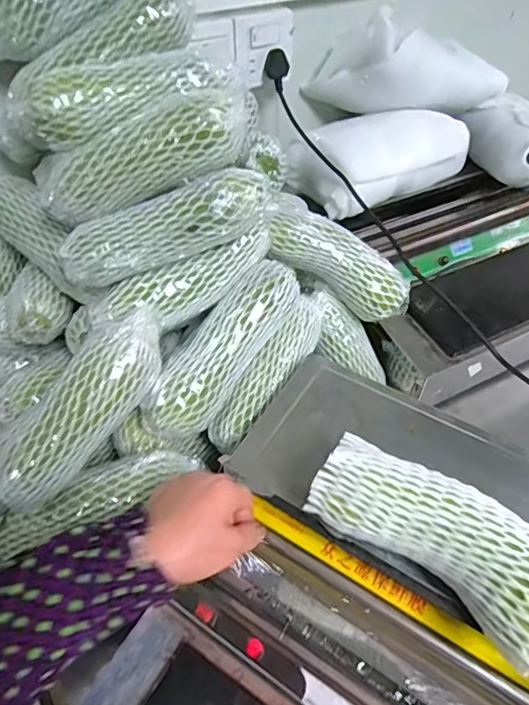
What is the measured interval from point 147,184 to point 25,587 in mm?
365

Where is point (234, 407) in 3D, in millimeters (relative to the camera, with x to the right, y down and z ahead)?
(-33, 60, 540)

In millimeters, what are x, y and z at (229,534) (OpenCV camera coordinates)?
(-26, 132, 357)

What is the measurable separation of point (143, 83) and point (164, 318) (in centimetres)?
23.6

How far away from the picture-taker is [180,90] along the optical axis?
51.5 centimetres

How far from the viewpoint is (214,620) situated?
427mm

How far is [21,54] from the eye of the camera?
54.3 cm

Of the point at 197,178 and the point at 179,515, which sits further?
the point at 197,178

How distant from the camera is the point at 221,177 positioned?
0.491 metres

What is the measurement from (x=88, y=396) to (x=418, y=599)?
0.335 metres

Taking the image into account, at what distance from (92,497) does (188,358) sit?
164 mm

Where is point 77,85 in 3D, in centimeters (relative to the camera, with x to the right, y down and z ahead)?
(-18.1, -25.8, 47.7)

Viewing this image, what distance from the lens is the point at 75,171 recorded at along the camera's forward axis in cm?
47.8

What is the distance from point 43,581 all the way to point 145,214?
344 millimetres

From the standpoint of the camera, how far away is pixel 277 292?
1.742 feet

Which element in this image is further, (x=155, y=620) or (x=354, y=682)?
(x=155, y=620)

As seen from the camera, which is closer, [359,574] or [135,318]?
[359,574]

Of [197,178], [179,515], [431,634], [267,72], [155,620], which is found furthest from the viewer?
[267,72]

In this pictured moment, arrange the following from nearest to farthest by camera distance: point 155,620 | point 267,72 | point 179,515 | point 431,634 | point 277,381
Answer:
point 179,515, point 431,634, point 155,620, point 277,381, point 267,72

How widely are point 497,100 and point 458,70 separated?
0.120 meters

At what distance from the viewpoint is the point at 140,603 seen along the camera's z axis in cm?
32.2

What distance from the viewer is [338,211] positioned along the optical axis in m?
0.698

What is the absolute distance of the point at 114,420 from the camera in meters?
0.472
